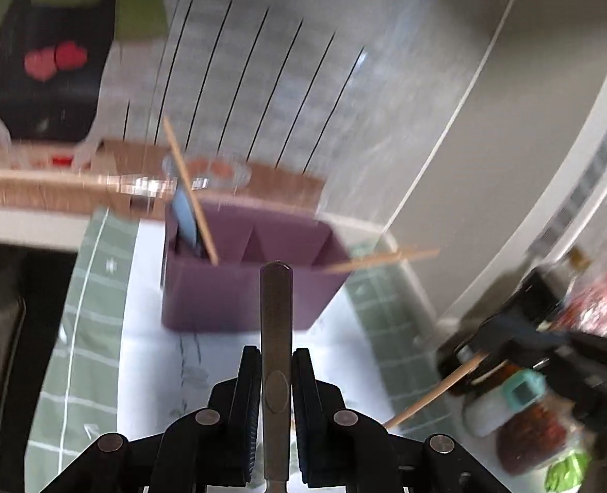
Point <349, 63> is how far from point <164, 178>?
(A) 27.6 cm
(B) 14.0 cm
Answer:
A
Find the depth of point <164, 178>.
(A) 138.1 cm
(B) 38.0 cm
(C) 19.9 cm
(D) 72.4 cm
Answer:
B
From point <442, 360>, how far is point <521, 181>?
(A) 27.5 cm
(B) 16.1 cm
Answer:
A
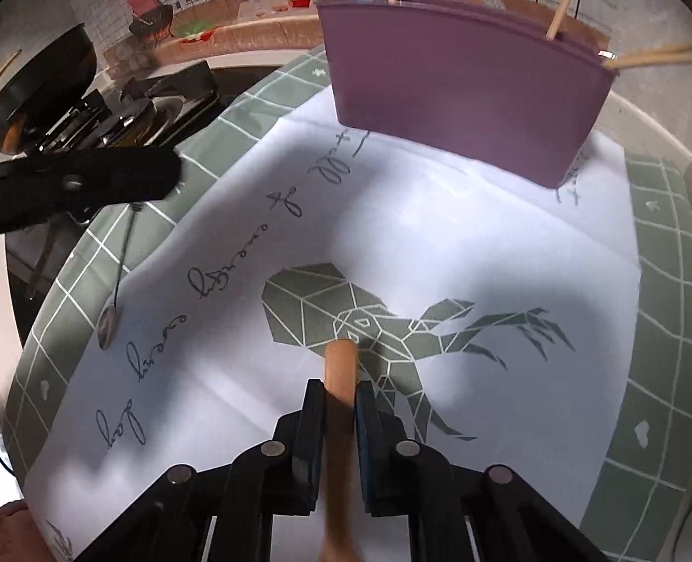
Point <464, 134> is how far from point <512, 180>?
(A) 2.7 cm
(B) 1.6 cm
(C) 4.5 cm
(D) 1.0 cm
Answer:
C
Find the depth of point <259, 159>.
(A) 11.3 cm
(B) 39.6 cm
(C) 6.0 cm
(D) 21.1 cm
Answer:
D
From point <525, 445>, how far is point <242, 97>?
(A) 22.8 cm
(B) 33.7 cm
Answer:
B
